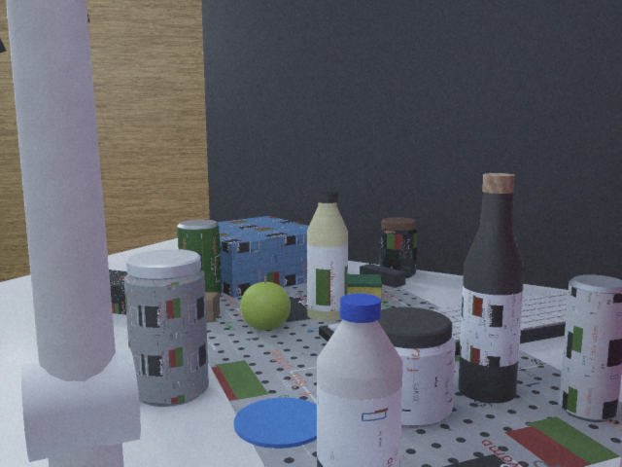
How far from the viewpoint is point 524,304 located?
2.925ft

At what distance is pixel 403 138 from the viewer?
49.63 inches

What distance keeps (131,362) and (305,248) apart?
0.685 meters

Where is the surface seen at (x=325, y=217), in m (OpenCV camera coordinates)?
(0.020, -0.022, 0.849)

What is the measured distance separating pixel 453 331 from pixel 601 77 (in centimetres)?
58.2

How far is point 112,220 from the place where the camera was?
2981 mm

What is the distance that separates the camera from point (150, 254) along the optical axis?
632 millimetres

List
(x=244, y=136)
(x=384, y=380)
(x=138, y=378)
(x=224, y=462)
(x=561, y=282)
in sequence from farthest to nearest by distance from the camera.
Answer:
(x=244, y=136) > (x=561, y=282) > (x=138, y=378) > (x=224, y=462) > (x=384, y=380)

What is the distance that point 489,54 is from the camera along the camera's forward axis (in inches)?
45.07

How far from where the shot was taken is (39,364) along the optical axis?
369 mm

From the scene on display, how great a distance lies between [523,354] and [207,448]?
411mm

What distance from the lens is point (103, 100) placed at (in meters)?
2.869

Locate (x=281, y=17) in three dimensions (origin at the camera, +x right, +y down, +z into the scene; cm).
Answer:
(-6.7, -48.6, 136.2)

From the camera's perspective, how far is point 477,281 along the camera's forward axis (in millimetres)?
605

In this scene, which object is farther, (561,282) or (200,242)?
(561,282)

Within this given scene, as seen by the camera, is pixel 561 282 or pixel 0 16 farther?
pixel 0 16

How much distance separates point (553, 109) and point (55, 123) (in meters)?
0.969
